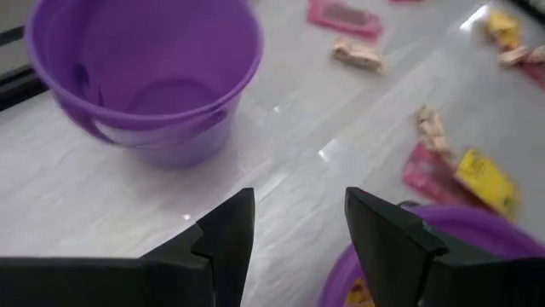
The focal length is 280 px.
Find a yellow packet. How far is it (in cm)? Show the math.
Location: (479, 175)
Edges: (462, 159), (518, 207)
Apparent span = √((518 − 462)² + (207 − 159)²) = 74 px
Actual span ≈ 8.1 cm
Distance from the camera = focal length × actual span / apparent span = 280 × 8.1 / 74 = 30.6 cm
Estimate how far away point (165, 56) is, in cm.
27.3
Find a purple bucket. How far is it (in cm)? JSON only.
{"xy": [145, 63], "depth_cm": 26.9}
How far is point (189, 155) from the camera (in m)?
0.244
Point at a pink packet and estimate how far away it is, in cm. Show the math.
Location: (428, 173)
Edges: (409, 160), (474, 206)
Apparent span = √((474 − 409)² + (206 − 160)²) = 80 px
Actual span ≈ 8.6 cm
Distance from the camera = focal length × actual span / apparent span = 280 × 8.6 / 80 = 30.1 cm
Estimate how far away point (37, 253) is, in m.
0.215
